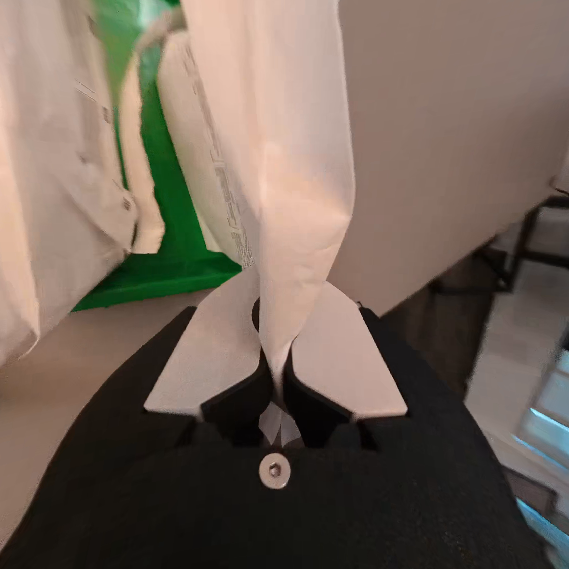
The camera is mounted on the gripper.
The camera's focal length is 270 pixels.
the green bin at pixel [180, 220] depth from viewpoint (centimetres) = 29.8
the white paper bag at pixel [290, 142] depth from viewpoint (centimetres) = 5.3
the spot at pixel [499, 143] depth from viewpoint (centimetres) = 66.3
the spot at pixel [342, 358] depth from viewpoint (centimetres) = 7.7
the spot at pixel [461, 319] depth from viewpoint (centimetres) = 324.9
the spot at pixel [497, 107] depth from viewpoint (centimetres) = 60.1
